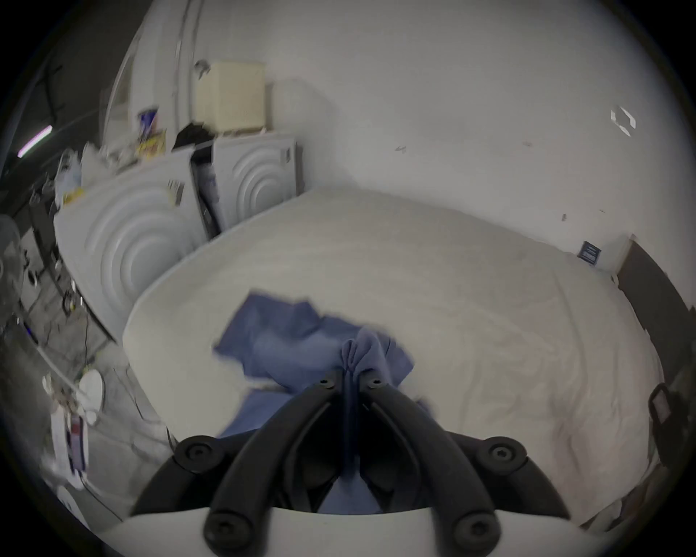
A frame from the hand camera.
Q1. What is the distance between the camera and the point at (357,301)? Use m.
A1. 0.410 m

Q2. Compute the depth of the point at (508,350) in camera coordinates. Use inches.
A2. 12.2 in

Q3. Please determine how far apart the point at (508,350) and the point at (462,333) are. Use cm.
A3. 11.0 cm

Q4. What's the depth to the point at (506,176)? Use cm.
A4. 73.9 cm

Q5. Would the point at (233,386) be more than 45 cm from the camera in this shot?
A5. no

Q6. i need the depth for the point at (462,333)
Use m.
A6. 0.348 m

